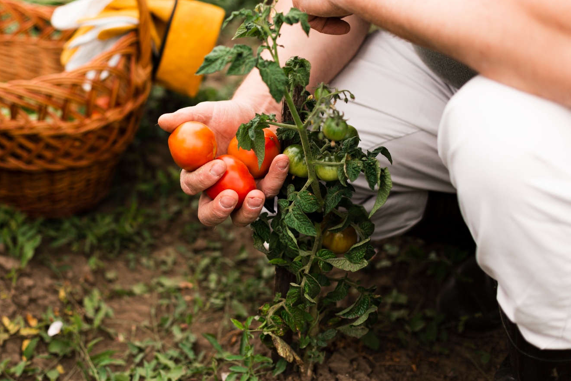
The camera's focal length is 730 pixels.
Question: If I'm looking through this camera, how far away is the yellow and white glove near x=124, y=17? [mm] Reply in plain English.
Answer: 1130 mm or so.

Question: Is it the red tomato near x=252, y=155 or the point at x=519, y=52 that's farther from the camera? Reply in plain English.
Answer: The red tomato near x=252, y=155 is the farther one.

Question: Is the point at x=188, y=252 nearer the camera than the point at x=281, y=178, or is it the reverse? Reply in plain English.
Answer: The point at x=281, y=178, by the look of it.

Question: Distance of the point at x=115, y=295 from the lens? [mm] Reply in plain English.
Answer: Roughly 1019 mm.

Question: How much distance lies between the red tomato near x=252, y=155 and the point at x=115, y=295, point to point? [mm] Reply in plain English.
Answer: I'd say 389 mm.

